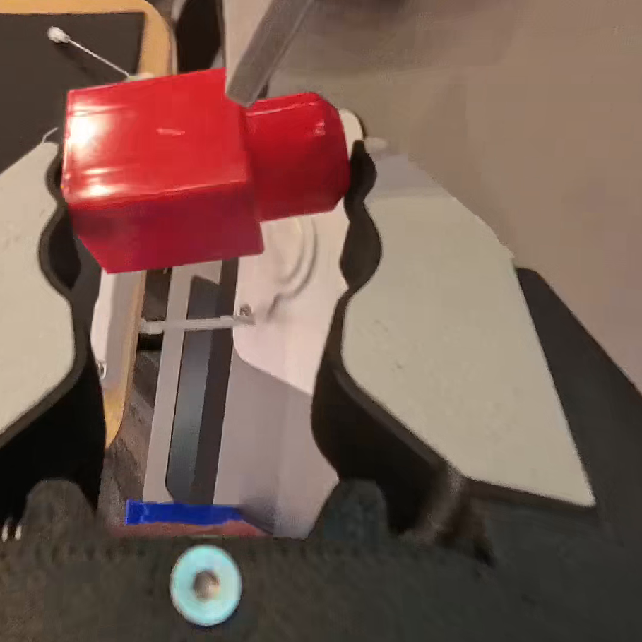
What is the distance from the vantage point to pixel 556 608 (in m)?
0.063

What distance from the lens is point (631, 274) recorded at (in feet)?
0.958

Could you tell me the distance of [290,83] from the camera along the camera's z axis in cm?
50.4

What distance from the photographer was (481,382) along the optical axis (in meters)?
0.080

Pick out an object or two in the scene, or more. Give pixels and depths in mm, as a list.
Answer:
- glossy red plastic block [178, 166]: 102 mm

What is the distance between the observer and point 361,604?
0.056 metres

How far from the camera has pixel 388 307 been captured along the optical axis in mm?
86

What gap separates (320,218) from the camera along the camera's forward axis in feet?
1.525

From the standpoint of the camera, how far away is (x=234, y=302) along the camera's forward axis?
0.584m
